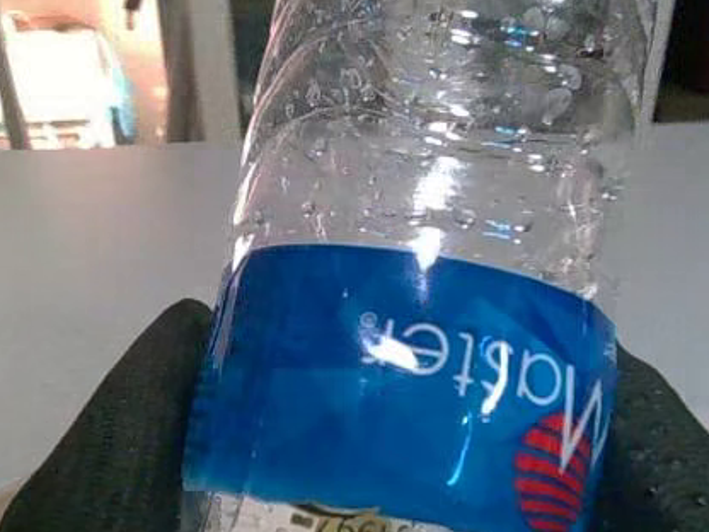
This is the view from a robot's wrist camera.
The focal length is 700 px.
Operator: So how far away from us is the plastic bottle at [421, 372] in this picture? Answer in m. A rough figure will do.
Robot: Around 0.06 m
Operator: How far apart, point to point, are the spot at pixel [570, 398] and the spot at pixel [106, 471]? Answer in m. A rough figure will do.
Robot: Around 0.05 m
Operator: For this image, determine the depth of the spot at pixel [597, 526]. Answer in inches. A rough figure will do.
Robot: Around 3 in
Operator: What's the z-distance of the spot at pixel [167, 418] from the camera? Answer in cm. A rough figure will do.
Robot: Around 7 cm
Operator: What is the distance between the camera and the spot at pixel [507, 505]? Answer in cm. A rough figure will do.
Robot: Around 6 cm
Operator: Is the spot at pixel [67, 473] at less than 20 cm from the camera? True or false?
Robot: True
